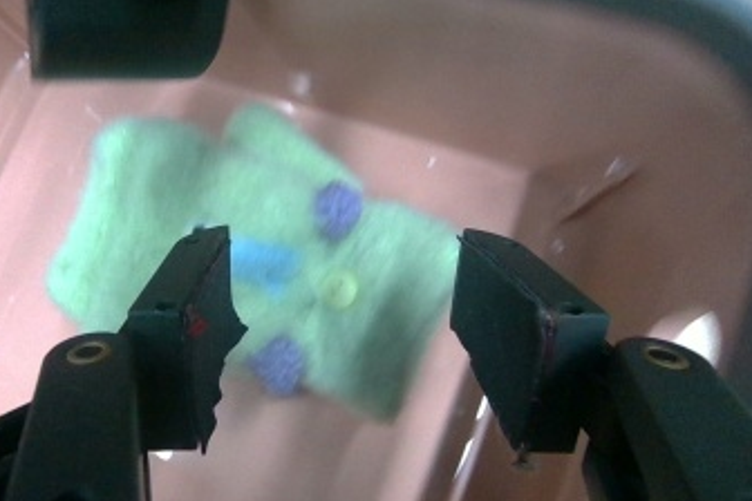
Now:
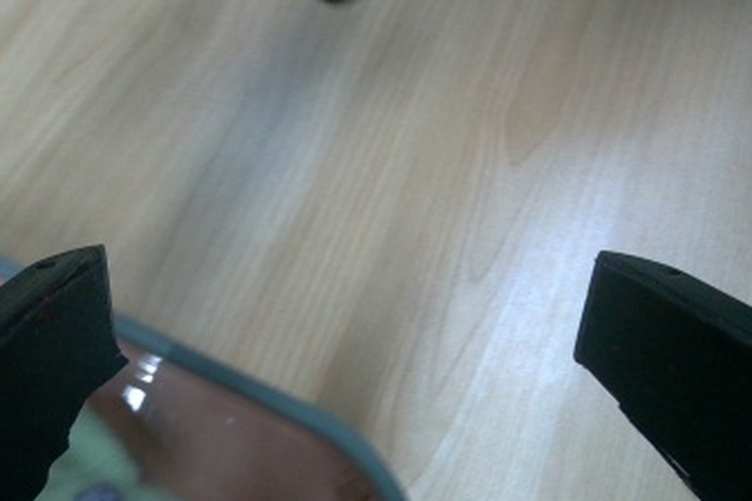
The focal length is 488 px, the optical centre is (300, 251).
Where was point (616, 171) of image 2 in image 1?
out of view
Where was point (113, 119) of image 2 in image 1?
out of view
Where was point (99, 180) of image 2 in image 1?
out of view
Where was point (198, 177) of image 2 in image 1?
out of view
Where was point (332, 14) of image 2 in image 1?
out of view
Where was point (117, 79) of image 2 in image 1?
out of view
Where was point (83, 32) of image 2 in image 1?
out of view
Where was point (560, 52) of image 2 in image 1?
out of view
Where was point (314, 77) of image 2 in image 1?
out of view
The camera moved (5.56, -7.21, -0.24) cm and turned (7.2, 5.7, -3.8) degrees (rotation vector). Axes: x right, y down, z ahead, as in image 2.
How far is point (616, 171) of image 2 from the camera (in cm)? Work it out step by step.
In image 1: out of view, so can't triangulate
Depth: about 21.4 cm
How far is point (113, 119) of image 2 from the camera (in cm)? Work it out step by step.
In image 1: out of view, so can't triangulate
Depth: about 23.9 cm
